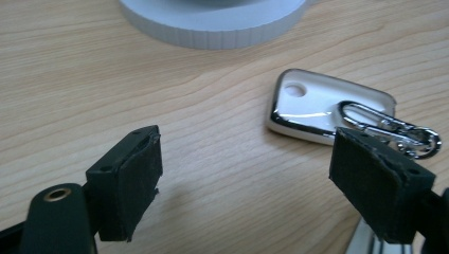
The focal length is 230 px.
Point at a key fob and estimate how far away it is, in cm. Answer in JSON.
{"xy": [323, 108], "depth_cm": 12.8}
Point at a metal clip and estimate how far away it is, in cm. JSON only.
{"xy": [395, 129], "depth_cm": 11.7}
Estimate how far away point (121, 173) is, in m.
0.065
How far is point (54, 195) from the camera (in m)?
0.061
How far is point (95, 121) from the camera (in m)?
0.132
